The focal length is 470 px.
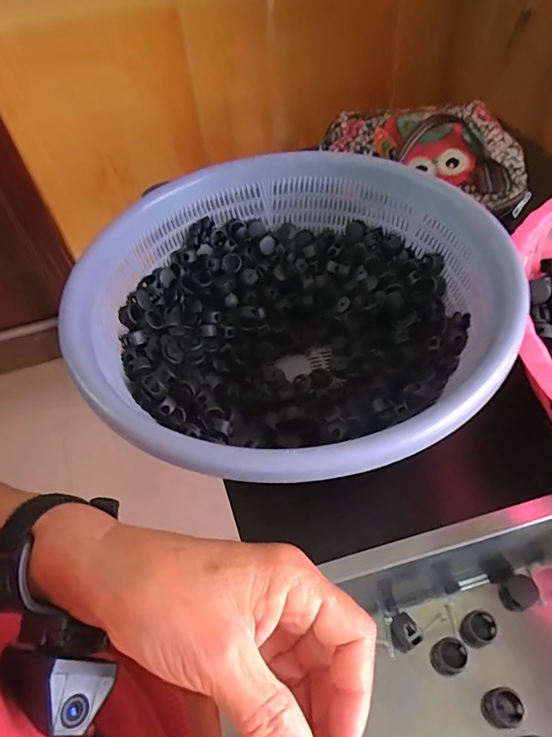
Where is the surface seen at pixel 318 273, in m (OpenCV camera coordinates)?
(0.036, -0.081, 0.406)

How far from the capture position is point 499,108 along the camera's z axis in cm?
77.2

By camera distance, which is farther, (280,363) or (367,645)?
(280,363)

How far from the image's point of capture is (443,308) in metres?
0.362

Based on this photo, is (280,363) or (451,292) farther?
(280,363)

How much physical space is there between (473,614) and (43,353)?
1337mm

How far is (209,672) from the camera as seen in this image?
17.1 cm

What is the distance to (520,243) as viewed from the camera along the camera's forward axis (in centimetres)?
32.6

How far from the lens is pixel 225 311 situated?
0.392 meters

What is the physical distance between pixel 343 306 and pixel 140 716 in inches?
12.69

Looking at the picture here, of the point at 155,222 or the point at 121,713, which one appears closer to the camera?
the point at 121,713

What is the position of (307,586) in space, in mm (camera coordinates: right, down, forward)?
(13, 89, 193)

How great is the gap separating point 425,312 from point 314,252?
0.112m

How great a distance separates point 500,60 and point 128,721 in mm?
950

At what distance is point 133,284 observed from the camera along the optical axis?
37.4cm

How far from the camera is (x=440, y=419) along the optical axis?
9.08 inches

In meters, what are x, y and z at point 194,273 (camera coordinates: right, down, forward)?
(-0.067, -0.078, 0.390)

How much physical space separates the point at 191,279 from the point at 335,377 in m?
0.141

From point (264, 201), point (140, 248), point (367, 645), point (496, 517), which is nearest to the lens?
point (367, 645)

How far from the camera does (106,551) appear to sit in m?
0.195

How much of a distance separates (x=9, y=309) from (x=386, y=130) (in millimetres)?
1155

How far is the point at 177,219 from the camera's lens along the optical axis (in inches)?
15.23

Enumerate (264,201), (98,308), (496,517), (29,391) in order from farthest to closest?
(29,391)
(264,201)
(98,308)
(496,517)
